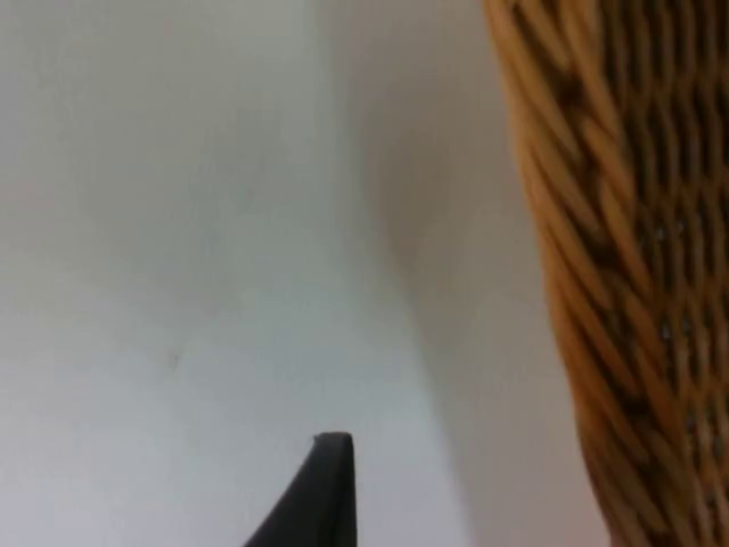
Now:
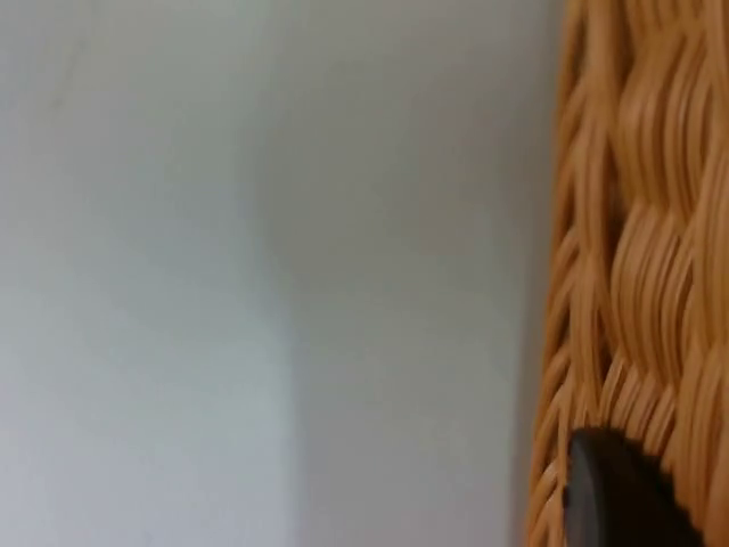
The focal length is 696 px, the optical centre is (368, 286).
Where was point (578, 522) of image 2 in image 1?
on the gripper
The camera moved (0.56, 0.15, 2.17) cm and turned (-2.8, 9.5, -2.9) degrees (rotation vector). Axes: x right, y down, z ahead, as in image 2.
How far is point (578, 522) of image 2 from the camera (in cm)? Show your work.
Same point in image 1: it moves with the camera, so can't triangulate
Estimated depth: about 10.9 cm
